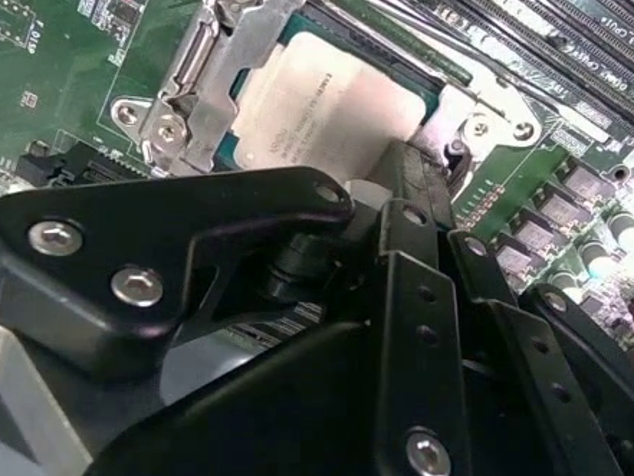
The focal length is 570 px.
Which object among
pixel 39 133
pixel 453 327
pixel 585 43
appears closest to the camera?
pixel 453 327

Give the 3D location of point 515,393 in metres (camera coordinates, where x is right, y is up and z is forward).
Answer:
(0.030, -0.024, 0.086)

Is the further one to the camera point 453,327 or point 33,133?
point 33,133

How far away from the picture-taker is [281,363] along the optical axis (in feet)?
0.261

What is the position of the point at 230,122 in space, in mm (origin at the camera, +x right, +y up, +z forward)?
(-23, 31, 155)

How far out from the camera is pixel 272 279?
0.112 m

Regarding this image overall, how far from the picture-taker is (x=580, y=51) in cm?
13.8

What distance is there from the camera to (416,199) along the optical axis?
138 mm

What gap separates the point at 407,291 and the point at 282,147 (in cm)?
7.6

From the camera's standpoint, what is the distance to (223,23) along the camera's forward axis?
14.5cm

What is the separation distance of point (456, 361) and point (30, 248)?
2.31 inches

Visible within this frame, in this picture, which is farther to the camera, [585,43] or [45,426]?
[585,43]

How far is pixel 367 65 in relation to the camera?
142 millimetres

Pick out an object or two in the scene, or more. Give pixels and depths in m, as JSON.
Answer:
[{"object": "cpu", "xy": [327, 102], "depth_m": 0.148}]

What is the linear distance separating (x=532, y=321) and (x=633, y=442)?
0.027m

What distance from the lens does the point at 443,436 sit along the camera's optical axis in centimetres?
6.9

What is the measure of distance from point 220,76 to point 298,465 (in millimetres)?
108

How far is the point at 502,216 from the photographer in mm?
170
